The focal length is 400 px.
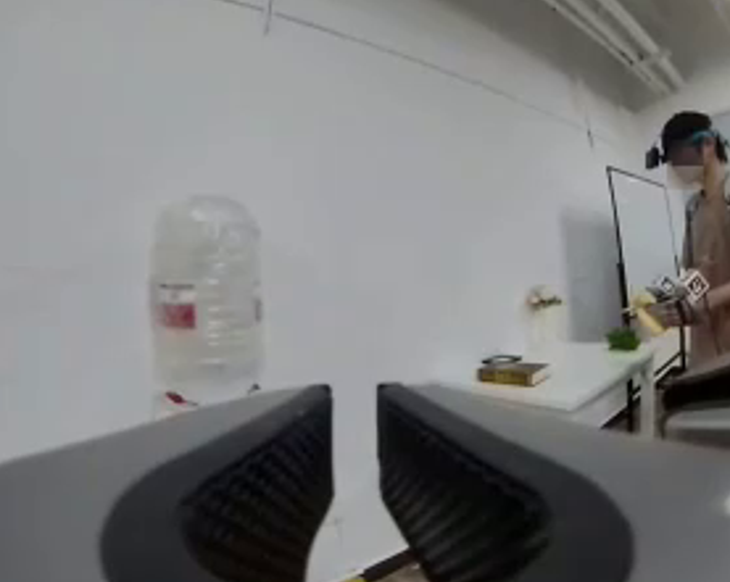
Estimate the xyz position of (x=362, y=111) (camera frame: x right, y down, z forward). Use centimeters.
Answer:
(-0.9, -67.4, 139.2)

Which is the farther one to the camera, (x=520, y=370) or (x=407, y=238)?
(x=407, y=238)

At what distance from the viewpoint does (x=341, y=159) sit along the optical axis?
133.8cm

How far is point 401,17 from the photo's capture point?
5.000 feet

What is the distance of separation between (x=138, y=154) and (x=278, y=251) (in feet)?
1.649

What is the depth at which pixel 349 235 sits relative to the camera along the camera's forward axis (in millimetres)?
1358

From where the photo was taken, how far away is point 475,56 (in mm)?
1810

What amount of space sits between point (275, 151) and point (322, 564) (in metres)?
1.403

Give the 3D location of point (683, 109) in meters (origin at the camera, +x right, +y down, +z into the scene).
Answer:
(3.029, -1.542, 2.862)

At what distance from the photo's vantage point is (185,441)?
0.275 ft

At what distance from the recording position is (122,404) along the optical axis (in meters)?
0.969

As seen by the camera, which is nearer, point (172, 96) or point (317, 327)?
point (172, 96)

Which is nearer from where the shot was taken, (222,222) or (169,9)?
(222,222)

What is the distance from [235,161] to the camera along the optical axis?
112.8 centimetres

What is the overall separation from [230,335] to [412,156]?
1.036 meters

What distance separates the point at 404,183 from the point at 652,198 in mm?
2137

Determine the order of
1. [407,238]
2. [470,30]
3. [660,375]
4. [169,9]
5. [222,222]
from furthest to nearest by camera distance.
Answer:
[660,375] → [470,30] → [407,238] → [169,9] → [222,222]

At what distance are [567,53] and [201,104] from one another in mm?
2777

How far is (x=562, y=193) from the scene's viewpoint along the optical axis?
7.246 ft

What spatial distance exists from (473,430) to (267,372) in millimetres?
1175

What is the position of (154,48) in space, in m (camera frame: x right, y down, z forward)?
(-0.649, -0.704, 0.961)

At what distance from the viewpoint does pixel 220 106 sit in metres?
1.091

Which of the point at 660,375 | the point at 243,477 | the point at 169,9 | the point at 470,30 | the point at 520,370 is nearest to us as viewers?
the point at 243,477
